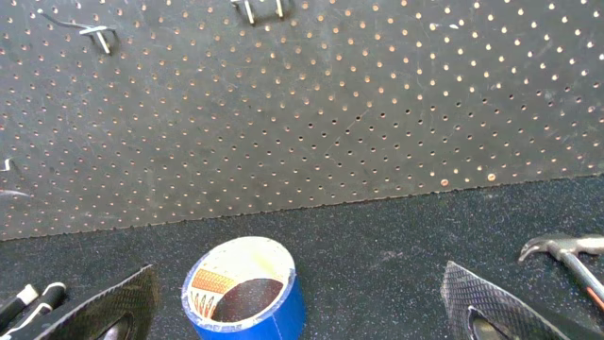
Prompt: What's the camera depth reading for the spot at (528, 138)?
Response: 0.319 meters from the camera.

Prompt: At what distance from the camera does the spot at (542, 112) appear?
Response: The depth is 0.307 meters.

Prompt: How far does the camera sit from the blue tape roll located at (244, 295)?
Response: It's 0.279 meters away.

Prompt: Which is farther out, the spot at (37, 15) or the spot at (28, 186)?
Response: I think the spot at (28, 186).

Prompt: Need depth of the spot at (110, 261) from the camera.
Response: Maybe 0.361 meters.

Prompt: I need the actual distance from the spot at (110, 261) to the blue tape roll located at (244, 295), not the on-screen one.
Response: Around 0.191 meters, point to point.

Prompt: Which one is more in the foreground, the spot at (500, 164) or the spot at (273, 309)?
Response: The spot at (273, 309) is nearer.

